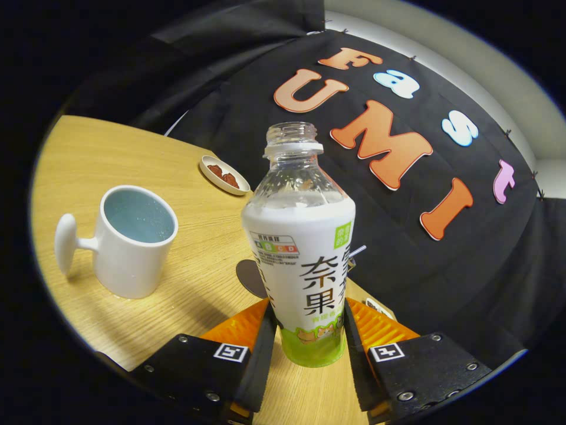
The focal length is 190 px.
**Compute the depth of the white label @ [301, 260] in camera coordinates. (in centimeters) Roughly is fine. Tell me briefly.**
Relative to the camera, the white label @ [301, 260] sits at a depth of 8 centimeters.

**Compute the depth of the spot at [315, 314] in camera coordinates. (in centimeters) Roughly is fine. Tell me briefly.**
Relative to the camera, the spot at [315, 314] sits at a depth of 9 centimeters.

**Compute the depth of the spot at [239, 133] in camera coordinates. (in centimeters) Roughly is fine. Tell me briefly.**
Relative to the camera, the spot at [239, 133] sits at a depth of 75 centimeters.

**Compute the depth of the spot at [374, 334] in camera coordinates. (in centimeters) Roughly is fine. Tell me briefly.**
Relative to the camera, the spot at [374, 334] sits at a depth of 7 centimeters.

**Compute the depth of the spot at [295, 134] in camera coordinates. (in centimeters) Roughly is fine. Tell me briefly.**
Relative to the camera, the spot at [295, 134] sits at a depth of 9 centimeters.

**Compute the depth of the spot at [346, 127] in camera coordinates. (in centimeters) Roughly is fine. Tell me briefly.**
Relative to the camera, the spot at [346, 127] sits at a depth of 62 centimeters.

